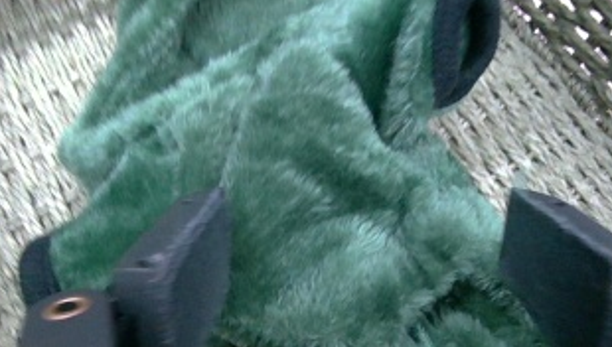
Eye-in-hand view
(1) Tell me which of the point at (354, 247) and the point at (202, 38) is more distant from the lens.
Solution: I think the point at (202, 38).
(2) camera to the fuzzy green plush garment located at (305, 198) distance pls
Solution: Its depth is about 108 mm.
(3) How far does the camera sit from the point at (322, 310)?
Solution: Roughly 118 mm from the viewpoint.
(4) From where the camera is, is the point at (62, 40) the more distant one compared to the point at (413, 64)? (yes/no)
Solution: Yes.
(5) distance from camera to the point at (391, 109)?
Solution: It's 119 mm away.
(6) Find the depth of the point at (83, 233).
Solution: I'd say 120 mm.
